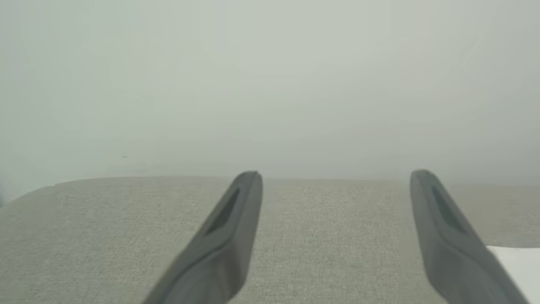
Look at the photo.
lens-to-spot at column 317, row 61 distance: 0.609 m
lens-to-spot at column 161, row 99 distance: 0.671 m
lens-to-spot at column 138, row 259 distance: 0.351 m
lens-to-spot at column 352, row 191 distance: 0.454 m
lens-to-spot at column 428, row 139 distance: 0.638 m
